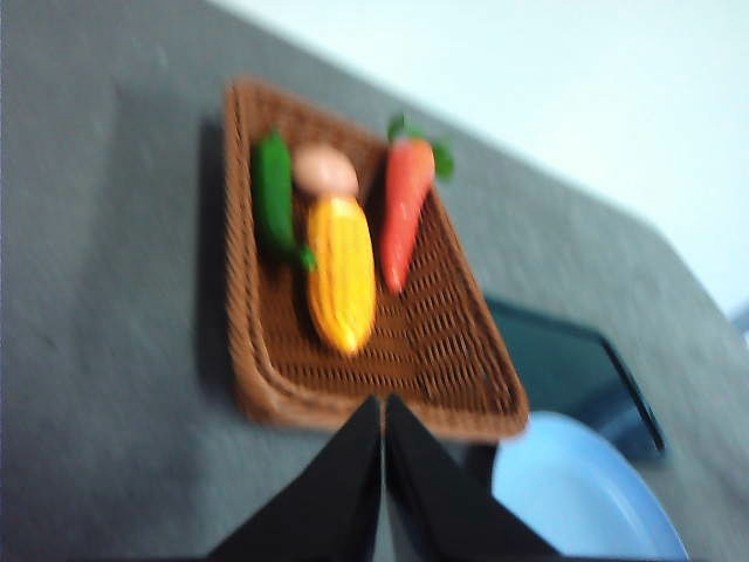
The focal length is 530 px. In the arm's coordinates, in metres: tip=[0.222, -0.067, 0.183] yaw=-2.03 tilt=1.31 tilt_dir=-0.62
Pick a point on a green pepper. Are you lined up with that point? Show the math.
Green pepper: at (277, 194)
Where the gripper would land if lowered vertically: below the image
Gap right in the image ≈ -0.021 m
Gap up in the image ≈ 0.255 m
Image right, in the arm's axes = (cos(yaw), sin(yaw)) = (cos(-2.03), sin(-2.03)) = (-0.443, -0.896)
Image up, in the arm's axes = (-sin(yaw), cos(yaw)) = (0.896, -0.443)
Move = gap right × image right + gap up × image up = -0.021 × (-0.443, -0.896) + 0.255 × (0.896, -0.443) = (0.238, -0.094) m
Goal = tip + move = (0.222, -0.067) + (0.238, -0.094) = (0.460, -0.161) m
Length of the move = √(0.238² + (-0.094)²) = 0.256 m
Lined up (within 0.02 m)? 0.256 ≥ 0.02, so no
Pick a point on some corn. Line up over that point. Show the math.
Corn: at (341, 275)
Where the gripper would land if lowered vertically: below the image
Gap right in the image ≈ 0.029 m
Gap up in the image ≈ 0.185 m
Image right, in the arm's axes = (cos(yaw), sin(yaw)) = (cos(-2.03), sin(-2.03)) = (-0.443, -0.896)
Image up, in the arm's axes = (-sin(yaw), cos(yaw)) = (0.896, -0.443)
Move = gap right × image right + gap up × image up = 0.029 × (-0.443, -0.896) + 0.185 × (0.896, -0.443) = (0.153, -0.108) m
Goal = tip + move = (0.222, -0.067) + (0.153, -0.108) = (0.375, -0.175) m
Length of the move = √(0.153² + (-0.108)²) = 0.187 m
Lined up to begin with (within 0.02 m)? 0.187 ≥ 0.02, so no
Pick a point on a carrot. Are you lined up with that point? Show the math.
Carrot: at (404, 199)
Where the gripper would land if lowered vertically: below the image
Gap right in the image ≈ 0.076 m
Gap up in the image ≈ 0.312 m
Image right, in the arm's axes = (cos(yaw), sin(yaw)) = (cos(-2.03), sin(-2.03)) = (-0.443, -0.896)
Image up, in the arm's axes = (-sin(yaw), cos(yaw)) = (0.896, -0.443)
Move = gap right × image right + gap up × image up = 0.076 × (-0.443, -0.896) + 0.312 × (0.896, -0.443) = (0.246, -0.206) m
Goal = tip + move = (0.222, -0.067) + (0.246, -0.206) = (0.468, -0.273) m
Length of the move = √(0.246² + (-0.206)²) = 0.321 m
Lined up (within 0.02 m)? 0.321 ≥ 0.02, so no
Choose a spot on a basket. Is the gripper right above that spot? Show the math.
Basket: at (462, 375)
Where the gripper would land if lowered vertically: below the image
Gap right in the image ≈ 0.138 m
Gap up in the image ≈ 0.172 m
Image right, in the arm's axes = (cos(yaw), sin(yaw)) = (cos(-2.03), sin(-2.03)) = (-0.443, -0.896)
Image up, in the arm's axes = (-sin(yaw), cos(yaw)) = (0.896, -0.443)
Move = gap right × image right + gap up × image up = 0.138 × (-0.443, -0.896) + 0.172 × (0.896, -0.443) = (0.093, -0.200) m
Goal = tip + move = (0.222, -0.067) + (0.093, -0.200) = (0.315, -0.267) m
Length of the move = √(0.093² + (-0.200)²) = 0.221 m
Lined up (within 0.02 m)? 0.221 ≥ 0.02, so no
